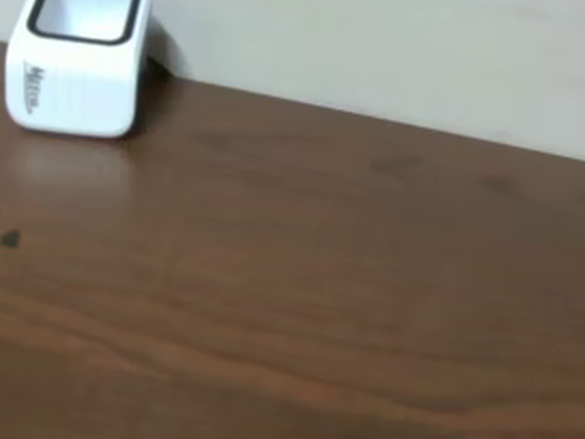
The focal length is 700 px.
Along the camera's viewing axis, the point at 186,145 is 20.1 inches out.
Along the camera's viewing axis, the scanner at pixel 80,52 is 18.4 inches out.
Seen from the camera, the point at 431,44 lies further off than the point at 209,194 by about 4.0 inches.
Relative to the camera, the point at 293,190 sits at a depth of 18.8 inches.
